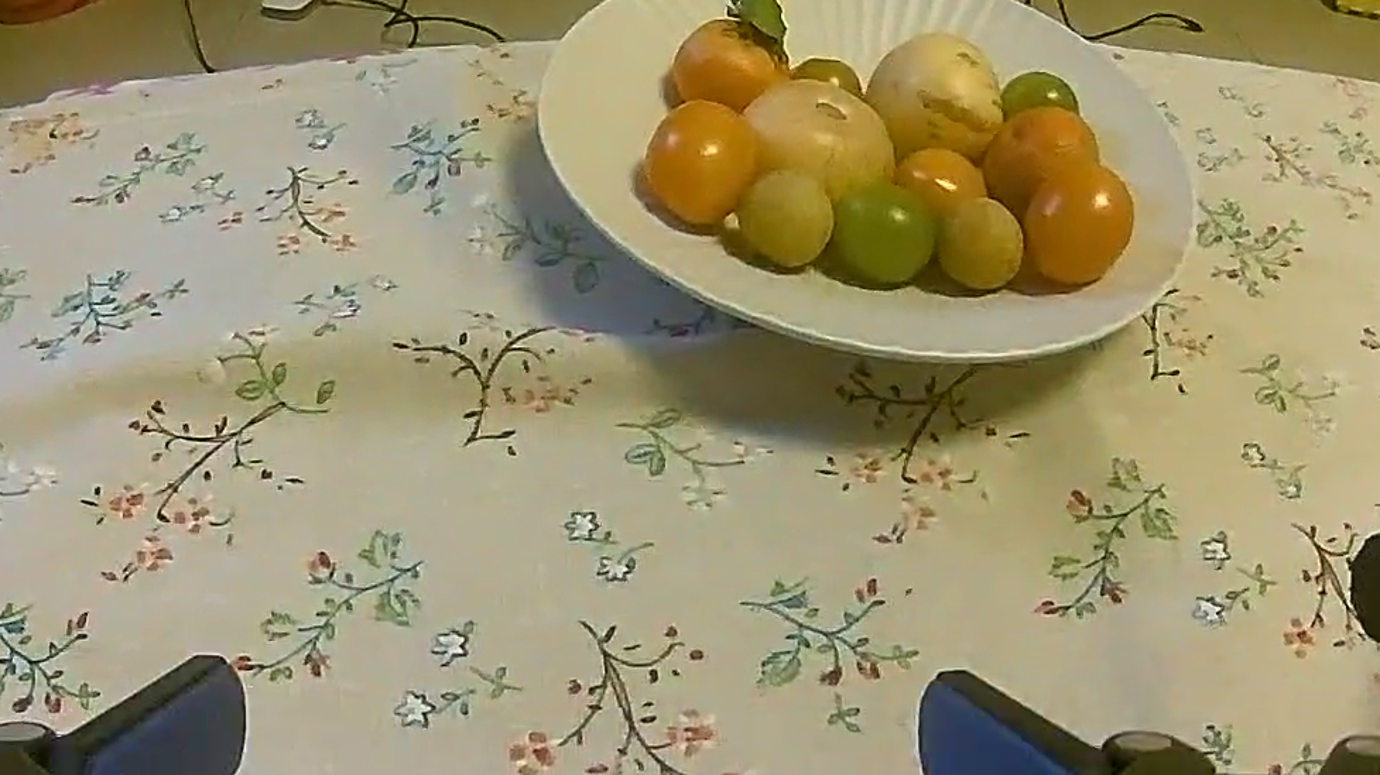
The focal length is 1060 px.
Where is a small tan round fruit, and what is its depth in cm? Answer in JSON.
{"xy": [979, 251], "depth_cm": 27.5}
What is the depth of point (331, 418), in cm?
28.8
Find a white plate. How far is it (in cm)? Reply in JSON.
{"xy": [602, 99], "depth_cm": 32.7}
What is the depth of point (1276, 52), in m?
0.998
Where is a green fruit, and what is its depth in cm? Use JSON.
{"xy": [884, 232], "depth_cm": 28.2}
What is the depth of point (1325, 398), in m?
0.275
